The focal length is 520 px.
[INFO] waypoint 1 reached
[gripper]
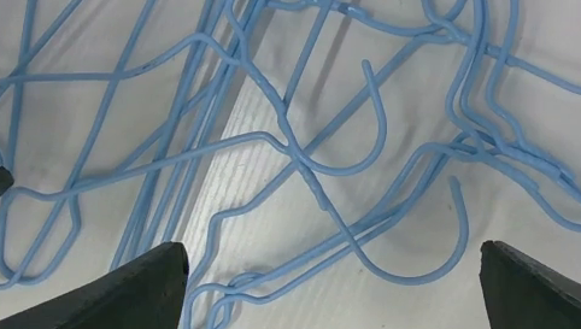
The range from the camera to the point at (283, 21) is 275 millimeters.
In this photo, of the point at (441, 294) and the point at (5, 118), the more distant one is the point at (5, 118).
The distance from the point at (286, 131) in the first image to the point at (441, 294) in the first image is 118 millimeters.
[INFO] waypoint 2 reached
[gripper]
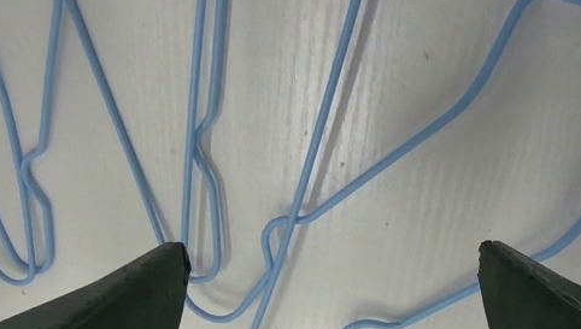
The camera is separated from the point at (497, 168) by 196 millimeters.
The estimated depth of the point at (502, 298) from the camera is 123 millimeters.
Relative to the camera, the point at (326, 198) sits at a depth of 231 millimeters.
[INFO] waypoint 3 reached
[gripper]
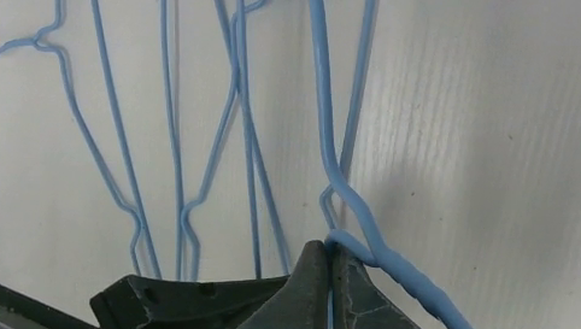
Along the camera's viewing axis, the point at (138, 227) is 402 millimeters out.
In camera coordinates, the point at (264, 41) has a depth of 321 millimeters.
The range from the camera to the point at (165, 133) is 375 millimeters.
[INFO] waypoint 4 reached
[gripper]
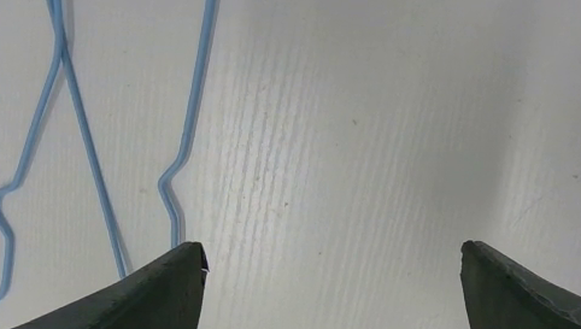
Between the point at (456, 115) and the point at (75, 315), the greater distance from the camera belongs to the point at (456, 115).
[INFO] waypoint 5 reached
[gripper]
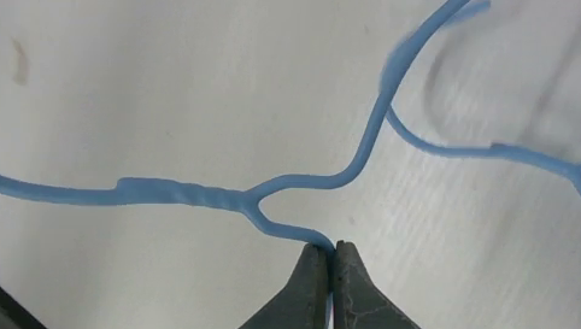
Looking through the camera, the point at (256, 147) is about 258 millimeters away.
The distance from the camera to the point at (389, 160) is 224 millimeters.
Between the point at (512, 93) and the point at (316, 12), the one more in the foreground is the point at (512, 93).
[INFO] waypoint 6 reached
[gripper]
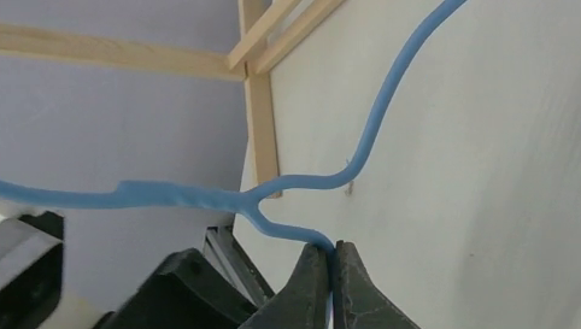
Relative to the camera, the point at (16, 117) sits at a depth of 569 millimeters.
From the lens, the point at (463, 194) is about 308 millimeters away.
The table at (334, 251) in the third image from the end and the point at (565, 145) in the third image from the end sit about 127 millimeters from each other.
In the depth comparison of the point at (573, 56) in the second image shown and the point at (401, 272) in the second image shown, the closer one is the point at (573, 56) in the second image shown.
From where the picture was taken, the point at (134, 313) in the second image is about 112 millimeters away.
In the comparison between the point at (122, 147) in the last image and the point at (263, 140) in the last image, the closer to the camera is the point at (263, 140) in the last image.
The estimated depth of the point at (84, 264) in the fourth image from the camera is 322 millimeters.
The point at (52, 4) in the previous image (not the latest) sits 319 millimeters from the camera.
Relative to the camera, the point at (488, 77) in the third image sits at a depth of 255 millimeters.
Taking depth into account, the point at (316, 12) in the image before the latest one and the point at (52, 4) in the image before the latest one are 173 millimeters apart.
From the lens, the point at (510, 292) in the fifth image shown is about 203 millimeters away.
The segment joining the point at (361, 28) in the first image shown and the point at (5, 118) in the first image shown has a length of 205 millimeters.
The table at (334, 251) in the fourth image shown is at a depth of 278 millimeters.
